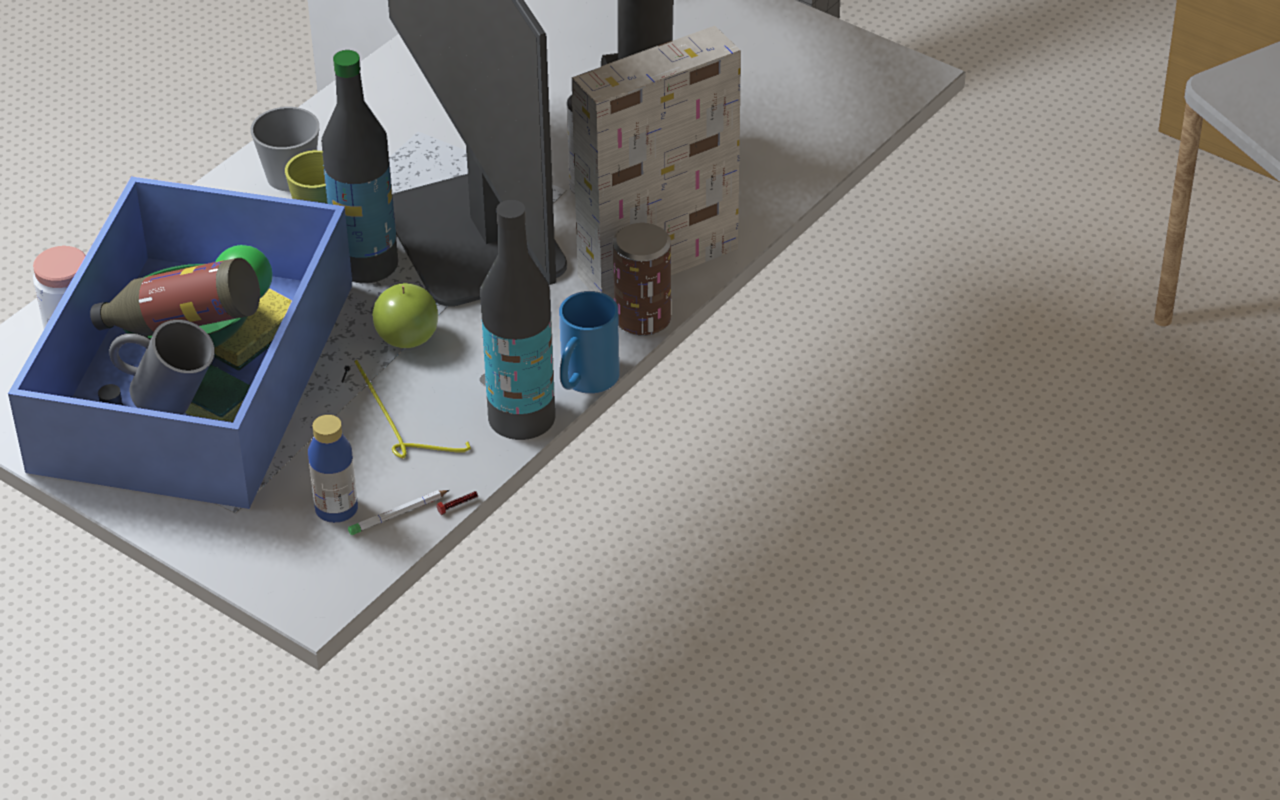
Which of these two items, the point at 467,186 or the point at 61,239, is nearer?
the point at 467,186

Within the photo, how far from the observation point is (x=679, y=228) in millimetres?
3379

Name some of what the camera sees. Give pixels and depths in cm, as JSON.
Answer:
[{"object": "pencil", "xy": [396, 511], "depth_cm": 312.8}, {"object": "mug", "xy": [167, 366], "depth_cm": 311.5}]

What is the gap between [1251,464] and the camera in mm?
4321

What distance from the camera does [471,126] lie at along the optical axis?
332.1cm

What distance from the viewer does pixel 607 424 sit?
4.40 metres

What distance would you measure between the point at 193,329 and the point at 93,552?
3.721ft

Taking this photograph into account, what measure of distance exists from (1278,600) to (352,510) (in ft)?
5.18

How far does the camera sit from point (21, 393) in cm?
310.5

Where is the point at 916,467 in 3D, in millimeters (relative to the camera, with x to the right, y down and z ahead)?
(413, 101, 4324)

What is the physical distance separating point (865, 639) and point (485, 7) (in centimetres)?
131.0

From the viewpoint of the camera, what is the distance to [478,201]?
3428 millimetres

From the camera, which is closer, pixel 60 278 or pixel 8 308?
pixel 60 278

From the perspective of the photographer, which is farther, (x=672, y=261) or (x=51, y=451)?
(x=672, y=261)

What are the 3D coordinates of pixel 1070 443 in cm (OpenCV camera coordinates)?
(64.9, 6.6, 435.8)

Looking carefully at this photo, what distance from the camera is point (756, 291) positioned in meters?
4.62

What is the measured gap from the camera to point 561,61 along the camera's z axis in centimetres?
373.4

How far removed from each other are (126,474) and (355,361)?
309 millimetres
